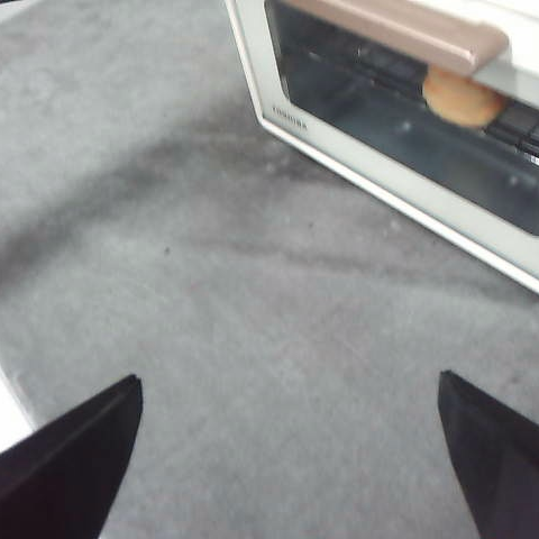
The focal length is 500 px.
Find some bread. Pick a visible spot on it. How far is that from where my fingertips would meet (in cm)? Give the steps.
Where the fingertips would meet: at (293, 389), depth ≈ 12.3 cm
Bread: at (463, 100), depth ≈ 30.3 cm
Ahead = object depth − fingertip depth = 30.3 − 12.3 = 18.0 cm
Right of the fingertips ≈ 10.2 cm
Down from the fingertips ≈ -13.0 cm
Distance = √(ahead² + right² + down²) = √(18.0² + 10.2² + (-13.0)²) = 24.4 cm
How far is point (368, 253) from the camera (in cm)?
39.3
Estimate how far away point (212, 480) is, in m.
0.319
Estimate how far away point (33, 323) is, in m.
0.403
